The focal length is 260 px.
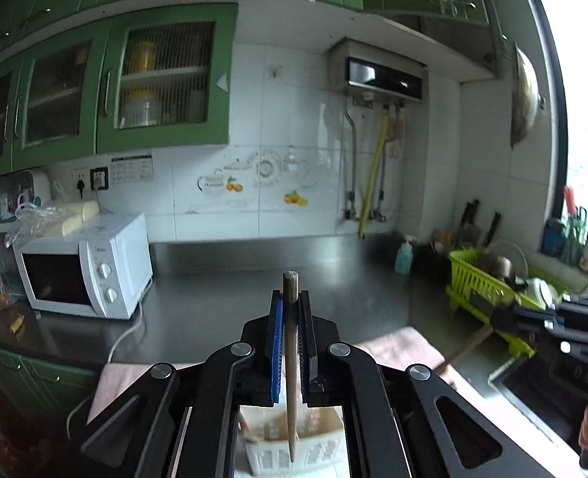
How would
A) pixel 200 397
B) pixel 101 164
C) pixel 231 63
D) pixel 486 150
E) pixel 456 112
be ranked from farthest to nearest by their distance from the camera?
1. pixel 456 112
2. pixel 486 150
3. pixel 101 164
4. pixel 231 63
5. pixel 200 397

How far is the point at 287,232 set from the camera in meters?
1.062

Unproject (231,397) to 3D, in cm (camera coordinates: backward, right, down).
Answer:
(-6.2, -1.7, 4.5)

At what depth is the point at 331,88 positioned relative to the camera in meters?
0.893

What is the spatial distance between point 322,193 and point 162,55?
78.7 centimetres

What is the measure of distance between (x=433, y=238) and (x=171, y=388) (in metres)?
1.202

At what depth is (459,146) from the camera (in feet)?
3.193

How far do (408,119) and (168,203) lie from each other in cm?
108.1

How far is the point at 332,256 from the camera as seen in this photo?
3.706 ft

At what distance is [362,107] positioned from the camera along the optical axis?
969mm

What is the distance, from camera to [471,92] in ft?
2.735

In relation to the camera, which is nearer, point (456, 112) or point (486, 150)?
point (486, 150)

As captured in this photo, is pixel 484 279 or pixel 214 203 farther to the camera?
pixel 214 203

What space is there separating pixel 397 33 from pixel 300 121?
0.504 metres

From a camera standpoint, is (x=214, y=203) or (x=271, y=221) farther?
(x=271, y=221)

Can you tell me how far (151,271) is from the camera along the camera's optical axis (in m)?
0.865

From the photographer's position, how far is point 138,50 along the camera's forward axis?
47.3 cm

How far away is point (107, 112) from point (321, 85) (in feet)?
2.547

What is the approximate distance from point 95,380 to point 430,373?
0.692 meters

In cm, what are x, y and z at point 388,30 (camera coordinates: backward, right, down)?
(-56.3, 29.3, -63.3)

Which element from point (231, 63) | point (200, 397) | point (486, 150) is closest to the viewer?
point (200, 397)

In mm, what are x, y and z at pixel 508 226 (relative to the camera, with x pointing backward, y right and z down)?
(-779, 862, -43)

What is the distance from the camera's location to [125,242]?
0.632m
